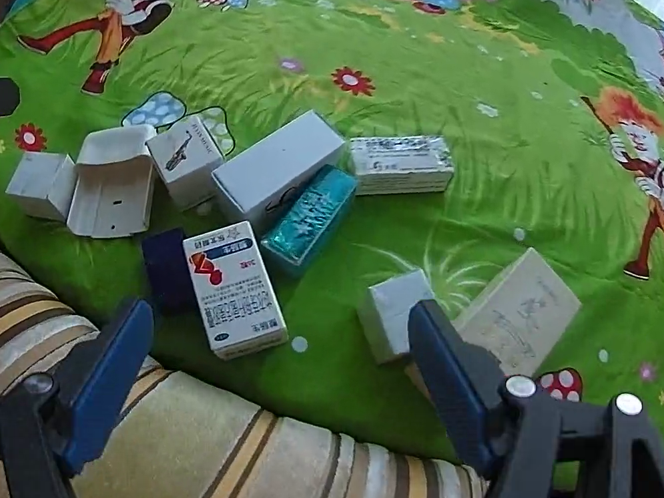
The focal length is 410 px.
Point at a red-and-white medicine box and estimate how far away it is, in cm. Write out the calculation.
Position in the image: (235, 290)
Opposite edges: (197, 302), (269, 280)
Size in pixels = sqrt((269 - 197)**2 + (302 - 280)**2) = 75 px
Actual size ~ 4.1 cm
Depth = focal length * actual size / size in pixels = 410 * 4.1 / 75 = 22.4 cm
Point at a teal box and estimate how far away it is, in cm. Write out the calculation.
Position in the image: (309, 219)
Opposite edges: (274, 264), (346, 172)
Size in pixels = sqrt((346 - 274)**2 + (264 - 172)**2) = 117 px
Actual size ~ 7.5 cm
Depth = focal length * actual size / size in pixels = 410 * 7.5 / 117 = 26.3 cm
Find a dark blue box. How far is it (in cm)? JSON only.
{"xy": [164, 270], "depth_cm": 23.5}
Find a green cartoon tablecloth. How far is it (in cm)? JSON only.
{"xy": [475, 123], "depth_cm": 32.5}
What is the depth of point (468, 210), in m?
0.280
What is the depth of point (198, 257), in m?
0.224
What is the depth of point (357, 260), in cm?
26.4
